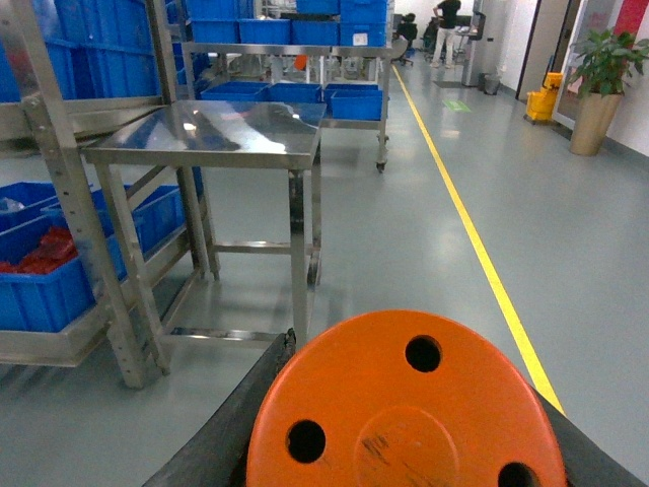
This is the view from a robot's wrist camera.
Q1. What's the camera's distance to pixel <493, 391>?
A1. It's about 2.5 in away.

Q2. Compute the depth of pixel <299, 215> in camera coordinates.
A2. Depth: 40.6 in.

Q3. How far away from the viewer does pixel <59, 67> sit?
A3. Pixel <59, 67> sits about 41.4 in away.

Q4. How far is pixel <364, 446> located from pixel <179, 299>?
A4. Best guess: 66.3 in.

